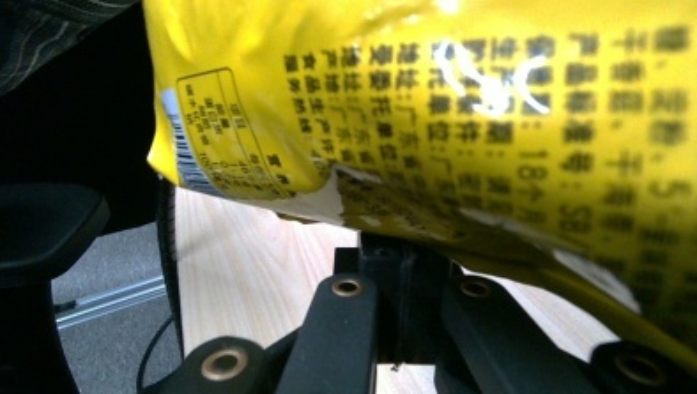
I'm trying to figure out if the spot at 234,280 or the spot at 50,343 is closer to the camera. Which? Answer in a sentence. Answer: The closer one is the spot at 234,280.
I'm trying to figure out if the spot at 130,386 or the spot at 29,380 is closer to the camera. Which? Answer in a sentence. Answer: The closer one is the spot at 29,380.
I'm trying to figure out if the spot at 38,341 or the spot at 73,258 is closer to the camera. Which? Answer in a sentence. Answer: The closer one is the spot at 73,258.
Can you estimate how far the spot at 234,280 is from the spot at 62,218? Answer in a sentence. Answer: My estimate is 11.9 centimetres.
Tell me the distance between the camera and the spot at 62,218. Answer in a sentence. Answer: It's 25.0 centimetres away.
